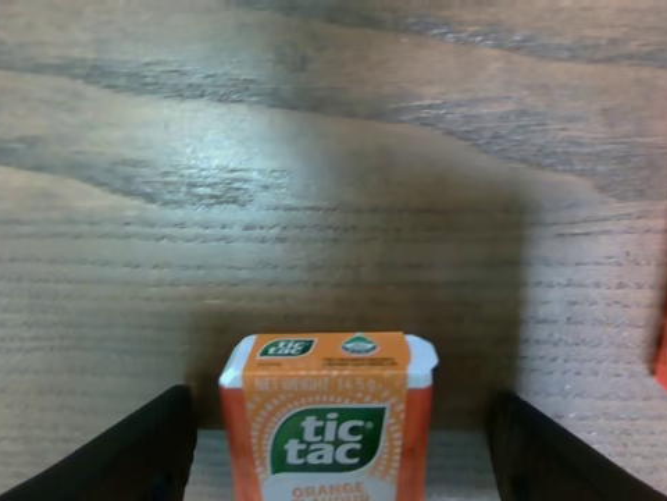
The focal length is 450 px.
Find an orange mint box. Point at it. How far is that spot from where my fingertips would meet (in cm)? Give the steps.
Where the fingertips would meet: at (333, 418), depth ≈ 9.6 cm
Orange mint box: at (324, 390), depth ≈ 7.8 cm
Ahead = object depth - fingertip depth = 7.8 - 9.6 = -1.8 cm
Right of the fingertips ≈ -0.2 cm
Down from the fingertips ≈ -1.2 cm
Distance = sqrt(ahead^2 + right^2 + down^2) = sqrt((-1.8)^2 + (-0.2)^2 + (-1.2)^2) = 2.2 cm
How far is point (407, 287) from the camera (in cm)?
8.7
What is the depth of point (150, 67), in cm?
7.7
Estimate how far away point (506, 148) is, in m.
0.08
